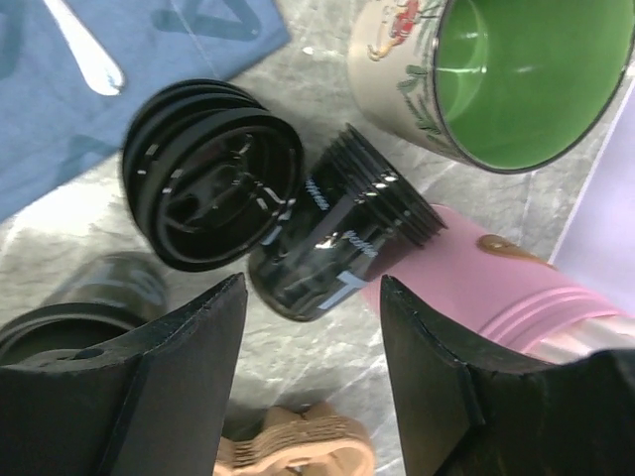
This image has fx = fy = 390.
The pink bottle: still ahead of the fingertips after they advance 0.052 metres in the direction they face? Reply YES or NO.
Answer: NO.
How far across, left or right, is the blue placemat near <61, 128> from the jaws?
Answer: 0.146 metres to the left.
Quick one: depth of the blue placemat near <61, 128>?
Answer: ~0.219 metres.
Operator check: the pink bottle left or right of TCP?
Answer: Right.
